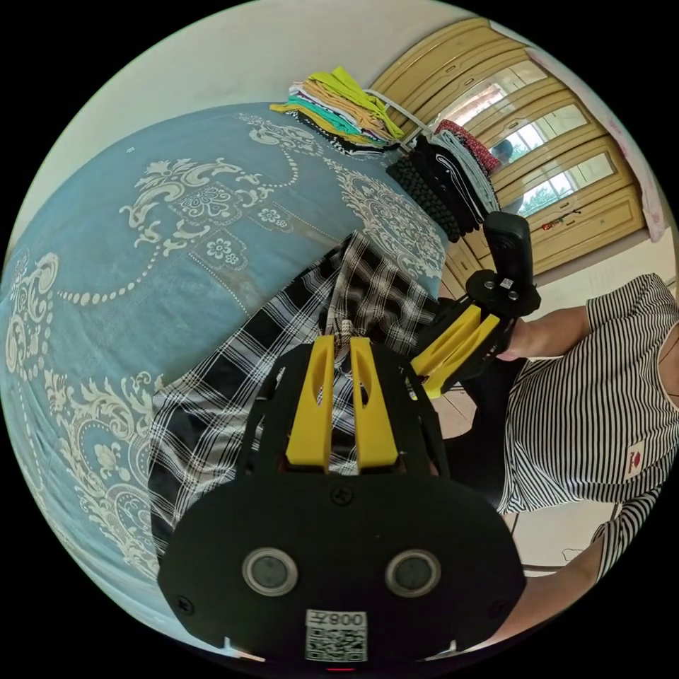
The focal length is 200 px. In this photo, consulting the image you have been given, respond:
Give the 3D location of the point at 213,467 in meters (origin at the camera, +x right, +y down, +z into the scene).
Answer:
(-0.207, 0.197, 0.245)

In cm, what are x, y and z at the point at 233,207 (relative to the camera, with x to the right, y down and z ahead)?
(-27.1, -34.4, 38.0)

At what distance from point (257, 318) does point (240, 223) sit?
0.846ft

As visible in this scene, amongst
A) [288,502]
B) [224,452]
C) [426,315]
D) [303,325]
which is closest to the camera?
[288,502]

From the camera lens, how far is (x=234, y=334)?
32.6 cm

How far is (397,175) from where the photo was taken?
2.719 ft

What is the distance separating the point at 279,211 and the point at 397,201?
631mm

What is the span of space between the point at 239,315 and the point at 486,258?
2687 mm

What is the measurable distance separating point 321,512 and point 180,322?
15.40 inches

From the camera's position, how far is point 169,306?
0.925ft

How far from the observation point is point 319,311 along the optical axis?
42.3 centimetres

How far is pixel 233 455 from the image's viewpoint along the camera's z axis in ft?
0.866

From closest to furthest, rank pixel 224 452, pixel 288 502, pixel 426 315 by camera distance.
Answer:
pixel 288 502, pixel 224 452, pixel 426 315

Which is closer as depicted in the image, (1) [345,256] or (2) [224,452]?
(2) [224,452]

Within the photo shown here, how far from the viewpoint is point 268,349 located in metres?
0.352

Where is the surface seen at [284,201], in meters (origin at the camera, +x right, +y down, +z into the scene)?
(-0.162, -0.404, 0.460)

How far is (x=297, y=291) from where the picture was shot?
0.404 meters

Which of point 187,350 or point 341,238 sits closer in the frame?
point 187,350

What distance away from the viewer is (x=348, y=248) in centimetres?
49.9

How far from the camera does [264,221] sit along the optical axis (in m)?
0.417

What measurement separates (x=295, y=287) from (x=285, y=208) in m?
0.267

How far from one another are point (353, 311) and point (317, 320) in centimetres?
9.5

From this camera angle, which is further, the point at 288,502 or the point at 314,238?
the point at 314,238
